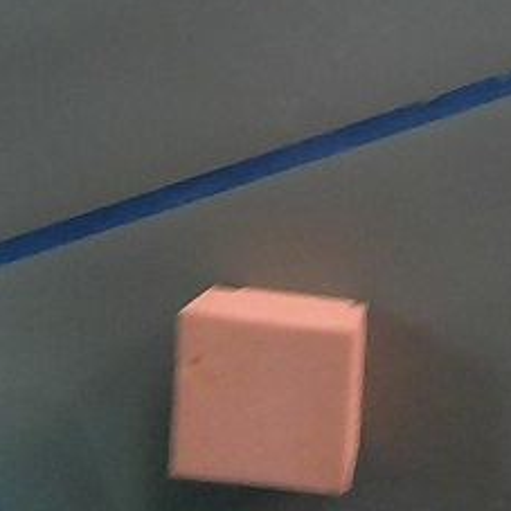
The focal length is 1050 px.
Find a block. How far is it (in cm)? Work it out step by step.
Position in the image: (269, 361)
Edge pixels: (261, 485), (274, 292)
Apparent size = √((274 - 261)² + (485 - 292)²) = 193 px
Actual size ≈ 7.0 cm
Depth = focal length · actual size / apparent size = 1050 · 7.0 / 193 = 38.1 cm
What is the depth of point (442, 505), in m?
0.422
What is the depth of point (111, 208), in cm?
43.0
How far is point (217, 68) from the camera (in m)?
0.424
